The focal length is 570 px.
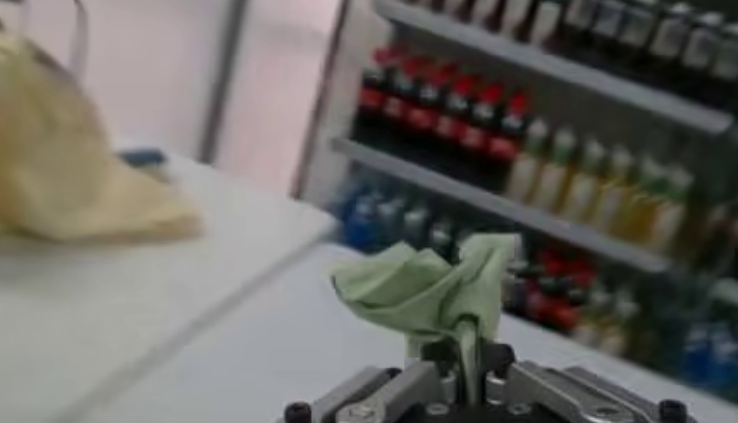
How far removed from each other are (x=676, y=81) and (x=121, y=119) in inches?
81.79

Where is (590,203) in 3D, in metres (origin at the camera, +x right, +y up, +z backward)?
(0.547, 0.019, -1.345)

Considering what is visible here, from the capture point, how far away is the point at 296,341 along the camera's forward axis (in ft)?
1.527

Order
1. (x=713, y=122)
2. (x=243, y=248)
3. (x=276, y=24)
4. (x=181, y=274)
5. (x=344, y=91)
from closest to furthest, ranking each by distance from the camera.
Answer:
1. (x=181, y=274)
2. (x=243, y=248)
3. (x=713, y=122)
4. (x=344, y=91)
5. (x=276, y=24)

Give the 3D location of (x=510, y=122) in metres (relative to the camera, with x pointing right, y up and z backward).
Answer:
(0.350, 0.218, -1.372)

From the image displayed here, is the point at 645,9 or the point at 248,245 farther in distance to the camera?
the point at 645,9

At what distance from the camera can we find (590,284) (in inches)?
56.87

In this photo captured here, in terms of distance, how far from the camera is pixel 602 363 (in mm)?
573

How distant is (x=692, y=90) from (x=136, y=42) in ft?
6.590

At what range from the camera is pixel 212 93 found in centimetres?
230.6

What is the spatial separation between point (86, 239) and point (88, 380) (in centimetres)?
18.7

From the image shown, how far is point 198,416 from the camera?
363 millimetres

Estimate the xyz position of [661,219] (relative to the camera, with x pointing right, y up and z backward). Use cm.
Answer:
(70.7, -1.8, -130.0)

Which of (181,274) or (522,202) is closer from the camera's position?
(181,274)

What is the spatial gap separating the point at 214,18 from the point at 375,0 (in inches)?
40.63

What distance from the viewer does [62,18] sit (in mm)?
2391

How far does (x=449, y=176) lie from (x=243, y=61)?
48.75 inches

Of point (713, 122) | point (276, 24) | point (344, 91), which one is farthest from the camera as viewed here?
point (276, 24)

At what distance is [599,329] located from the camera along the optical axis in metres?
1.386

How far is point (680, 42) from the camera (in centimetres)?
124.8

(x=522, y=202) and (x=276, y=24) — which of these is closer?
(x=522, y=202)

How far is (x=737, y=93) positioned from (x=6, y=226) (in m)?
1.409

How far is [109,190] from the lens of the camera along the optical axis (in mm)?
541
